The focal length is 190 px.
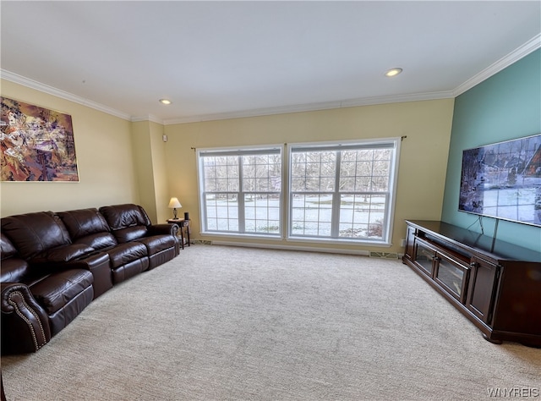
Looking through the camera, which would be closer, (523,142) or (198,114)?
(523,142)

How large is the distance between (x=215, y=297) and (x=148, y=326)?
0.66m

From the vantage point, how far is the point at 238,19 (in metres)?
1.52

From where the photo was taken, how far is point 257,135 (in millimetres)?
3578

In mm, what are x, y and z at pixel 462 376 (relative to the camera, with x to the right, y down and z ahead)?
(1320, 1204, 1324)

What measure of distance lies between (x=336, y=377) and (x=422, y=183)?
2.99 m

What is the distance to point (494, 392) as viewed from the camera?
1229mm

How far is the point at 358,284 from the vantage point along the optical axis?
8.14 ft

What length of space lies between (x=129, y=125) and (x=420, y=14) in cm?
450

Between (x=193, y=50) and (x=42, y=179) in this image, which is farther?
(x=42, y=179)

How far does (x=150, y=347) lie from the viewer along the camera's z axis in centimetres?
157

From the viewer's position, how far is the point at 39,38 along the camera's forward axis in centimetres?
168

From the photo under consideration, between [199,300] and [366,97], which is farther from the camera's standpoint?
[366,97]

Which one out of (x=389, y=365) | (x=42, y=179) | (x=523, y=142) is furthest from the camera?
(x=42, y=179)

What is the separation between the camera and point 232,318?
189cm

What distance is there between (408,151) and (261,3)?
2.85 meters

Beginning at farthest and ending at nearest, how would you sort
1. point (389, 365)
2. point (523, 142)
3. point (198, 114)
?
point (198, 114)
point (523, 142)
point (389, 365)

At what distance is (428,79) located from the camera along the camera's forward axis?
95.8 inches

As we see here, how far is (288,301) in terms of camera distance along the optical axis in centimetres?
215

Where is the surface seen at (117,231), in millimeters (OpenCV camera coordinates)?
(-2383, 482, 3014)

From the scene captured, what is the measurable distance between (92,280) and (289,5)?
3120 mm

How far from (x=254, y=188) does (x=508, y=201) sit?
3308 millimetres

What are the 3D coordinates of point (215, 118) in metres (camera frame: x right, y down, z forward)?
(-1.05, -1.58, 3.71)
